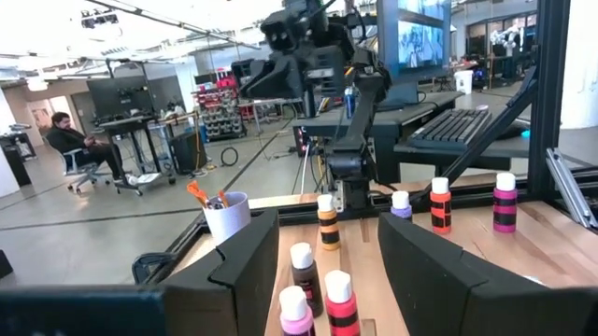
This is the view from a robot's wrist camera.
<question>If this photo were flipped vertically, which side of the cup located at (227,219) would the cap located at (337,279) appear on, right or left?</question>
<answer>right</answer>
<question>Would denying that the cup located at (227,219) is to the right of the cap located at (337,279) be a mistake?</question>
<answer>no</answer>
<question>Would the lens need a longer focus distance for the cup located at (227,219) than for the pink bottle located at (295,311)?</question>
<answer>yes</answer>
